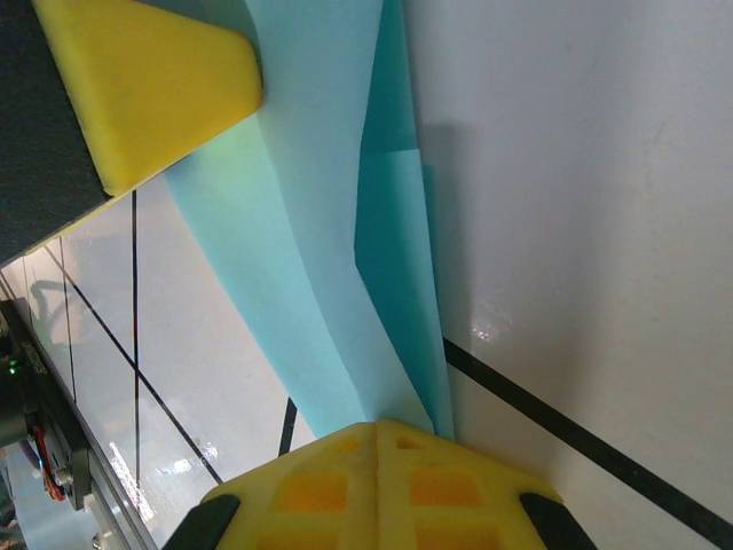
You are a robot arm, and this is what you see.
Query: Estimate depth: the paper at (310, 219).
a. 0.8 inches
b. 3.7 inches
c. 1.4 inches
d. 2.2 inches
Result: b.
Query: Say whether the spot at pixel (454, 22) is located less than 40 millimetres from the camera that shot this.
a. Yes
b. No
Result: b.
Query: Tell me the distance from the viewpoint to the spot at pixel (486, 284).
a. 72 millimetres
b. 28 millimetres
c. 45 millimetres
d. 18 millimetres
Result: a.
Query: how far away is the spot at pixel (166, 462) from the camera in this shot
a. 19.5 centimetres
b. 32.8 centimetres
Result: a.
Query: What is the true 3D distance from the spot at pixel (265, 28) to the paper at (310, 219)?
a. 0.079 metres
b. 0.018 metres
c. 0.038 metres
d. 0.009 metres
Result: c.
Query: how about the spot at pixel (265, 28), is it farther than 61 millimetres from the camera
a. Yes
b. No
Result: a.
